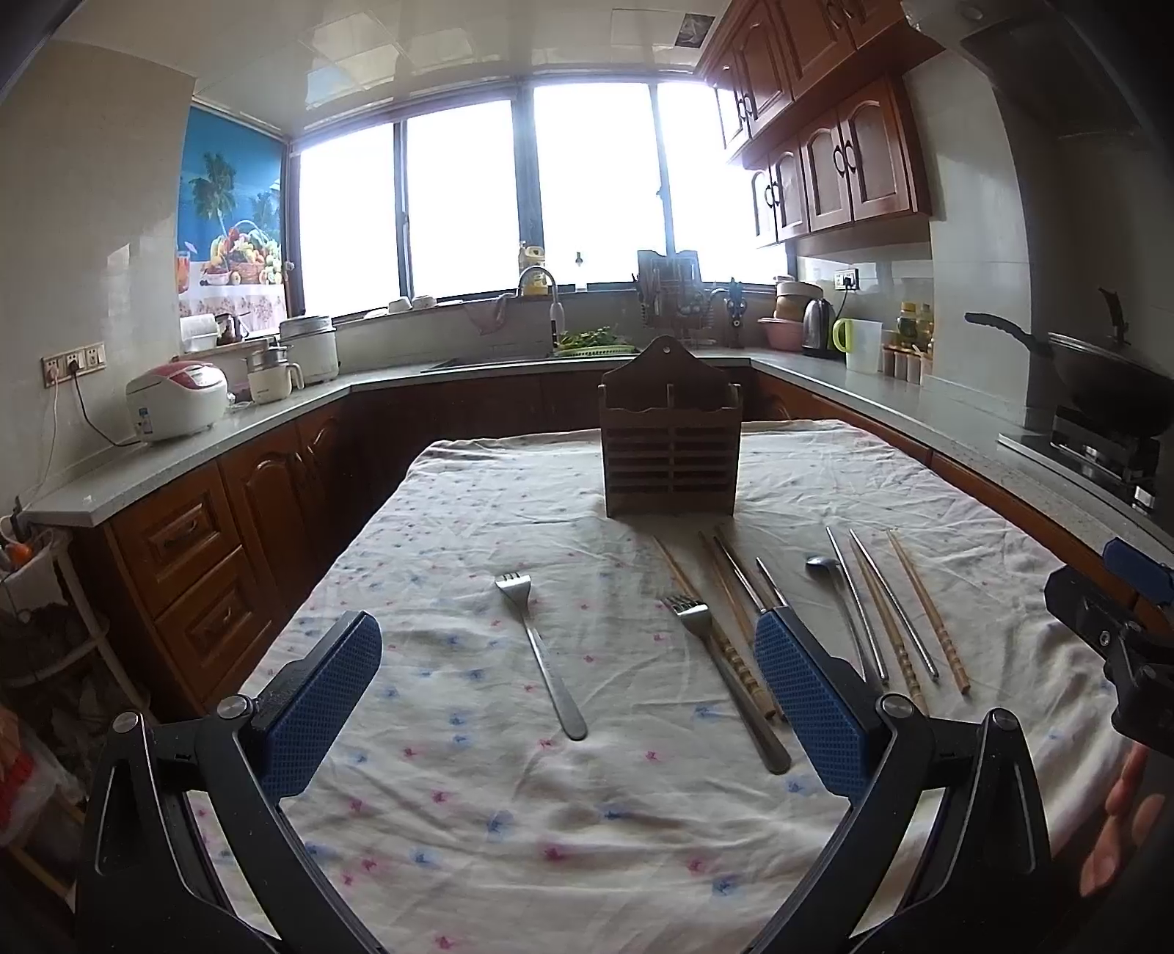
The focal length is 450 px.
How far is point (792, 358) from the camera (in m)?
1.431
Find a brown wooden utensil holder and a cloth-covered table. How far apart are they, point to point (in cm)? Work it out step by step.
Brown wooden utensil holder: at (669, 439), depth ≈ 45.1 cm
Cloth-covered table: at (514, 807), depth ≈ 18.0 cm
Offset in the image plane ≈ 24.2 cm
Depth offset = 45.1 - 18.0 = 27.1 cm
Total distance = √(offset in the image plane² + depth offset²) = √(24.2² + 27.1²) = 36.3 cm
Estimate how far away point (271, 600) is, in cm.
102.3
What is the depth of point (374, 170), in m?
1.839
